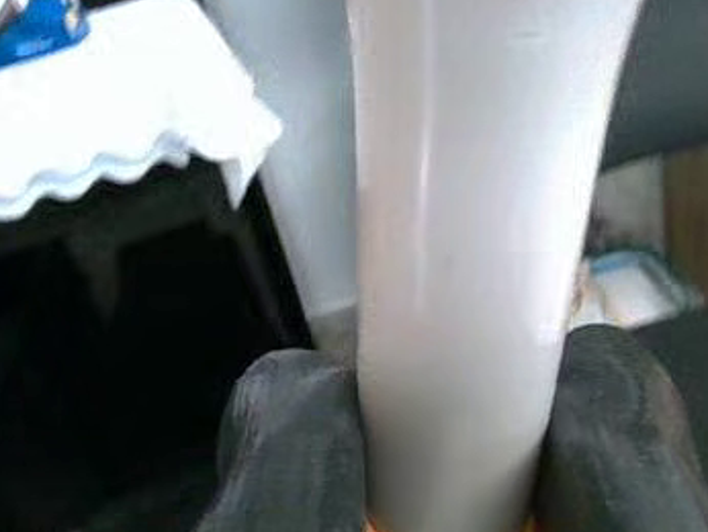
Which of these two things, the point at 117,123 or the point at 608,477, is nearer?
the point at 608,477

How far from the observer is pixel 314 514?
0.213 feet

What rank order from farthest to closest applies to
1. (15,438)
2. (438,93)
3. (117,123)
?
(15,438) > (117,123) > (438,93)

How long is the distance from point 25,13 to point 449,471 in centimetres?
85.0

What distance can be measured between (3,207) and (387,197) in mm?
798

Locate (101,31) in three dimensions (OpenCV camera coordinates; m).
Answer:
(-0.256, -0.236, 0.883)

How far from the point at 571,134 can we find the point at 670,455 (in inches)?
1.13

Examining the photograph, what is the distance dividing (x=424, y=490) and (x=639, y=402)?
0.023 m

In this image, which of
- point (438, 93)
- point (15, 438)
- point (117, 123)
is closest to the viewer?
point (438, 93)

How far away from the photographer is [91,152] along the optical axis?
79.1 cm

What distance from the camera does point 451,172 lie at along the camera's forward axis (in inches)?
2.66

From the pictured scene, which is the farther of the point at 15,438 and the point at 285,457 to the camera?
the point at 15,438

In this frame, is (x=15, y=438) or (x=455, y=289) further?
(x=15, y=438)

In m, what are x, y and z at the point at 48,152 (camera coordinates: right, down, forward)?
(-0.281, -0.102, 0.788)

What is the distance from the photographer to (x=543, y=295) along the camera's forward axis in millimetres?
73

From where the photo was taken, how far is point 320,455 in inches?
2.82

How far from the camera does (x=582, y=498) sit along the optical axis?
0.069 m

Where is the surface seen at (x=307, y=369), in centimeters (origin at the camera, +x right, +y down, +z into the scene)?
(-0.5, 1.1, 8.6)

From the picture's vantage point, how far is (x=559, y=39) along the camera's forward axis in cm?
6.3

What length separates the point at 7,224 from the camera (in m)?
0.808

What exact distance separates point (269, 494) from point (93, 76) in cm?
76.8

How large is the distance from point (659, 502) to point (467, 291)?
0.023 metres

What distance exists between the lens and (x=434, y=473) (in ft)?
0.265
